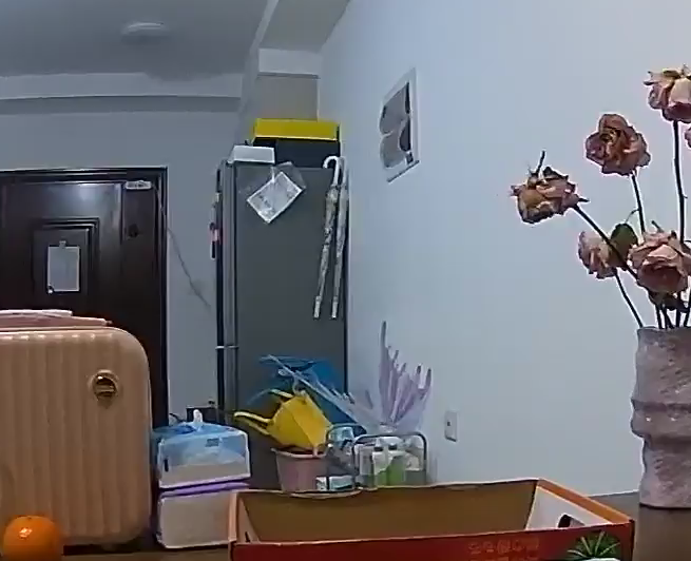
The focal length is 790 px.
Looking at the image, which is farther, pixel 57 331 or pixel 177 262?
pixel 177 262

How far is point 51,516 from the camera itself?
75.4 centimetres

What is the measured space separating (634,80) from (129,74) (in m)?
4.060

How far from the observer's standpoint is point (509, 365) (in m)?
1.969

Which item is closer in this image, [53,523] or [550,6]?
[53,523]

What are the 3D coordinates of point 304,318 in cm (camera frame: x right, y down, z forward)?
(-18.2, 16.9, 350.1)

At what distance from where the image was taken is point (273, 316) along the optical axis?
3471 millimetres

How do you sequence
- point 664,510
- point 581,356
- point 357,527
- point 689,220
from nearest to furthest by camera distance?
point 357,527, point 664,510, point 689,220, point 581,356

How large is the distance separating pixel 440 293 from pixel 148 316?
2.977 meters

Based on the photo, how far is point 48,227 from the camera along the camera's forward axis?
16.034ft

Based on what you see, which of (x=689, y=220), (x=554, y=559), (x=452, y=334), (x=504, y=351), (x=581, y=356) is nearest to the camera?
(x=554, y=559)

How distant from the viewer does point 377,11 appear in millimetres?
3116

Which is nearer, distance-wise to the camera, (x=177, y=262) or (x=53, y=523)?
(x=53, y=523)

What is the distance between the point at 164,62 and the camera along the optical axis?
15.342ft

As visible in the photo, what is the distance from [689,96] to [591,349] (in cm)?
82.2

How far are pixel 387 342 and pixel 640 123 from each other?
1691 millimetres

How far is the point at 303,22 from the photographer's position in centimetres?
386.3

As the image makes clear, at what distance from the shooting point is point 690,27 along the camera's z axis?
1.249 m

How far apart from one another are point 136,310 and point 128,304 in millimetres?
69

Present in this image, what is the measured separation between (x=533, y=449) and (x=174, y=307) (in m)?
3.575

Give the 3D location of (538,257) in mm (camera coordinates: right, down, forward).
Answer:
(453, -59, 1826)

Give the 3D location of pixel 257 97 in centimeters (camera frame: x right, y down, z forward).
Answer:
(-47.9, -102.2, 428.9)

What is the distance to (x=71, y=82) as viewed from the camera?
4.776 metres
